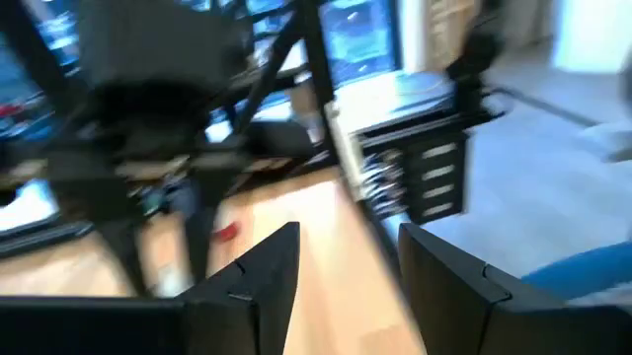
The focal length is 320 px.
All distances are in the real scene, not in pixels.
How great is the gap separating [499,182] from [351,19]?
2.42m

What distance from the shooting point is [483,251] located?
1.34 metres

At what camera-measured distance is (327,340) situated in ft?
0.97

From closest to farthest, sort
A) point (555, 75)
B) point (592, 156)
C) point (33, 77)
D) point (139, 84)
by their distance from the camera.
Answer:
point (139, 84) → point (33, 77) → point (592, 156) → point (555, 75)

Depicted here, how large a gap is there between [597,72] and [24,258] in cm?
351.9

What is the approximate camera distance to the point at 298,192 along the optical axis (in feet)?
1.67

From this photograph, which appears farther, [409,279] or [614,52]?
[614,52]

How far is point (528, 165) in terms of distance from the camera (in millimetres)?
1752

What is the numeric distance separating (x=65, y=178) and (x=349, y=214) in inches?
13.66

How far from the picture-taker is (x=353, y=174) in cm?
46.2

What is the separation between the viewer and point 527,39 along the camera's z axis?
3.26 metres

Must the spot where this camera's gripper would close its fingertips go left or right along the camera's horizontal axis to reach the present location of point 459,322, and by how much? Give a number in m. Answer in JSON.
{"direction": "right", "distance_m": 0.020}

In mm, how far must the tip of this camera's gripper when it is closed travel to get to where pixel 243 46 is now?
88

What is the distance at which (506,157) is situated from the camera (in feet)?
6.09

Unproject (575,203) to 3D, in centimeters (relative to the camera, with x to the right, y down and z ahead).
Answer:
(117.7, 10.6, 145.2)

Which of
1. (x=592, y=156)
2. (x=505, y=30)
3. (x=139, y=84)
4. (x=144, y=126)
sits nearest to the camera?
(x=139, y=84)

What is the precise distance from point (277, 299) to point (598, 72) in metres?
3.44

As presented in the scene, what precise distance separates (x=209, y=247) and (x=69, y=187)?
0.07m

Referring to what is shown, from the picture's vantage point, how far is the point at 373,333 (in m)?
0.29

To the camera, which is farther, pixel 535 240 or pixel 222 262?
pixel 535 240

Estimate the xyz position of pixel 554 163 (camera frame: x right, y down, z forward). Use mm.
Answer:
(1282, -94, 1722)

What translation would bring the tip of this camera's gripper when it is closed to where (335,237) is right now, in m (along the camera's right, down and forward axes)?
(0.010, 0.053, 0.298)

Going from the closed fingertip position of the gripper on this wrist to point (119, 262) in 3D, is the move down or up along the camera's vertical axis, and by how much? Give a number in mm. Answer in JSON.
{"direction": "down", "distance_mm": 18}

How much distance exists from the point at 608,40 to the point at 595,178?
1537 millimetres

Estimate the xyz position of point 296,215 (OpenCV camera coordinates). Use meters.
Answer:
(-0.032, 0.050, 0.461)

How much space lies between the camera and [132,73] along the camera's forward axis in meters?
0.11

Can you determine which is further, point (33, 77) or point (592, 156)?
point (592, 156)
